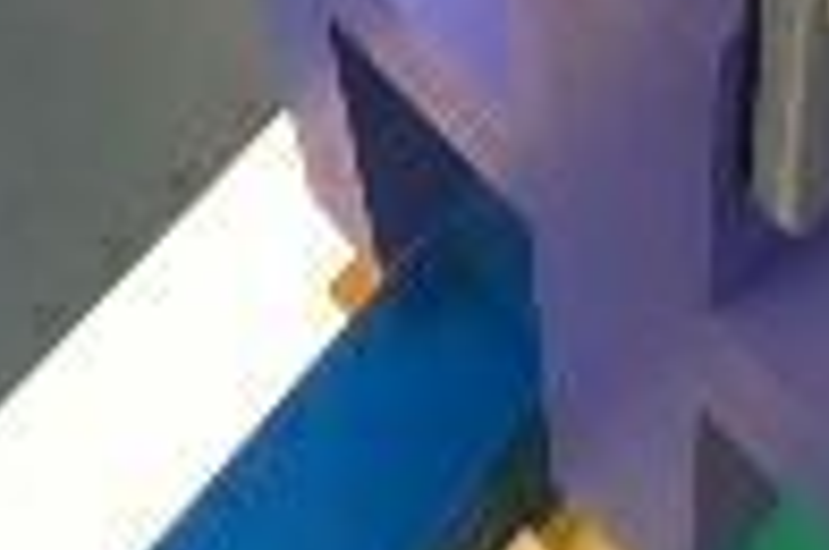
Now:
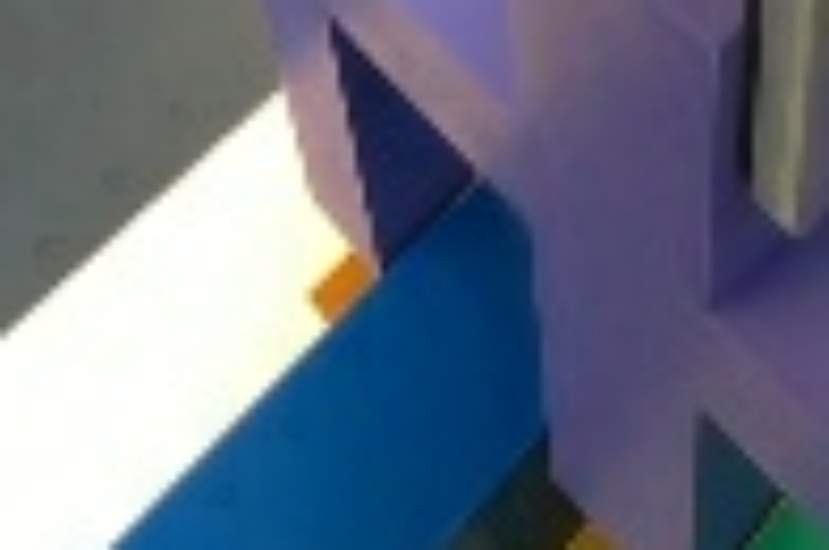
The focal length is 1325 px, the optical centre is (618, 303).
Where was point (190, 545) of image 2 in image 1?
[237, 523]
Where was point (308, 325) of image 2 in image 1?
[327, 324]
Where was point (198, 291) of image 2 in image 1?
[227, 296]
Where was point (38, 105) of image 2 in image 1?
[64, 129]
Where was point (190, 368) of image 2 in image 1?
[224, 365]
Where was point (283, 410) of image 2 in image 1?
[311, 399]
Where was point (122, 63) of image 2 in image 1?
[139, 83]
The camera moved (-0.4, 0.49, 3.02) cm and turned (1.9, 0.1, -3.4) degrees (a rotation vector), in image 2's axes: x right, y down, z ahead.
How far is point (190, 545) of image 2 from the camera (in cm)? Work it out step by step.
Match in image 1: (237, 523)
Lens distortion: small, but non-square pixels can throw off triangulation
Depth ≈ 20.7 cm
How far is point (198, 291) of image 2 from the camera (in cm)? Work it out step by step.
Match in image 1: (227, 296)
Lens distortion: small
Corrected for the turn = (227, 296) rotated by (-1.9, -0.1, 3.4) degrees = (224, 317)
Shift in x = 224 - 198 = 26 px
Pixels from centre = 224 - 618 = -394 px
Depth = (focal length × move right - pixels from centre × move ahead) / shift = (1325 × (-0.4) - (-394) × 3.02) / 26 = (-530 - (-1189.88)) / 26 = 659.88 / 26 = 25.4 cm
